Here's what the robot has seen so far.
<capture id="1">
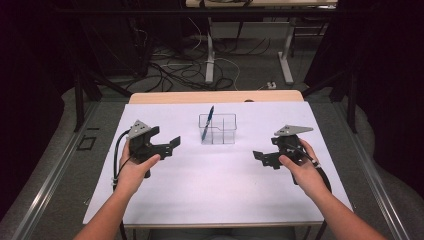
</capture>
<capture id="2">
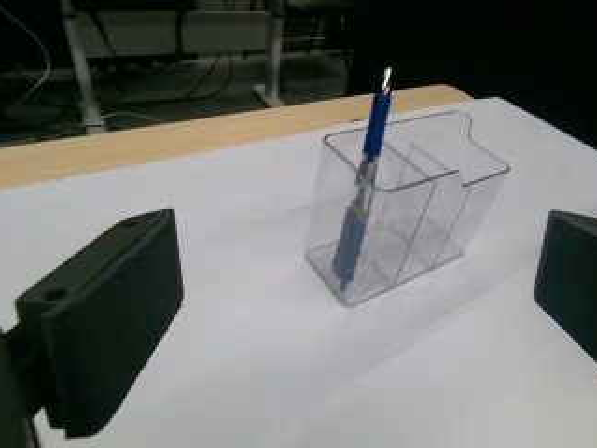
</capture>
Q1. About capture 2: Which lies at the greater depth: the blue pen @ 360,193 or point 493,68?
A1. point 493,68

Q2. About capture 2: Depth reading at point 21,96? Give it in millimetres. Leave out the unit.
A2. 1696

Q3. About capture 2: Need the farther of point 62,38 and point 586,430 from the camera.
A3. point 62,38

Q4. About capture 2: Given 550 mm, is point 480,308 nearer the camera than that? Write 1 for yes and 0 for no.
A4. 1

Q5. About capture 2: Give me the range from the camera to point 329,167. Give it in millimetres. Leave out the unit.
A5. 245

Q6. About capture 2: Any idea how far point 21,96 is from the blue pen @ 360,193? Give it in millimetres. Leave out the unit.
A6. 1922

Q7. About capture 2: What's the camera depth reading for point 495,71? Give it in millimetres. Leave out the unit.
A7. 976

